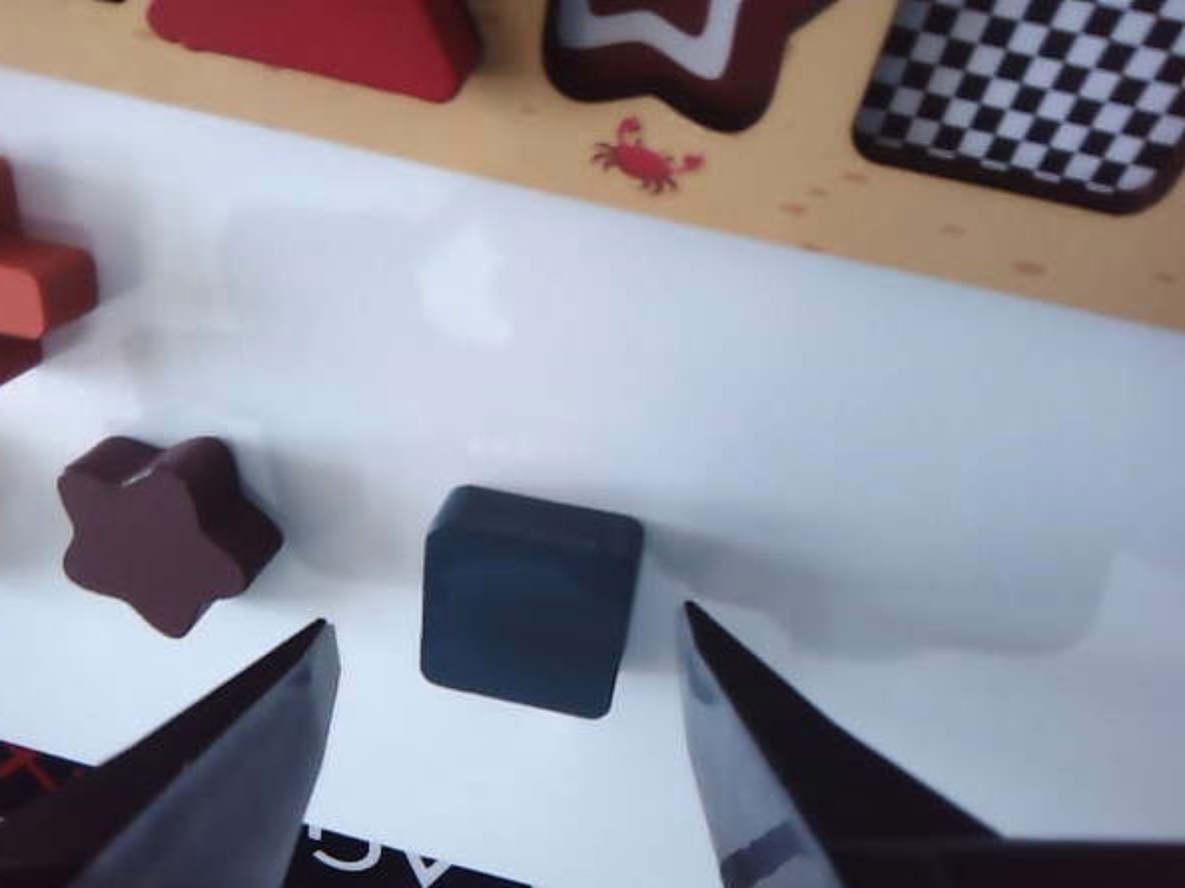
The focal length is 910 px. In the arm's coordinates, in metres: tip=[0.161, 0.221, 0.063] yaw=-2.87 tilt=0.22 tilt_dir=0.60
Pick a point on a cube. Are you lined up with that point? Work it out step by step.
Cube: pixel (529, 599)
Where the gripper would land: (510, 623)
Offset right in the picture: about 0.003 m
Offset up in the picture: about 0.006 m
Picture right, in the arm's axes = (cos(yaw), sin(yaw)) = (cos(-2.87), sin(-2.87)) = (-0.963, -0.268)
Picture up, in the arm's axes = (-sin(yaw), cos(yaw)) = (0.268, -0.963)
Move = offset right * picture right + offset up * picture up = 0.003 * (-0.963, -0.268) + 0.006 * (0.268, -0.963) = (-0.001, -0.007) m
Goal = tip + move = (0.161, 0.221) + (-0.001, -0.007) = (0.160, 0.214) m
Length of the move = sqrt((-0.001)^2 + (-0.007)^2) = 0.007 m
Lined up (within 0.02 m)? 0.007 < 0.02, so yes
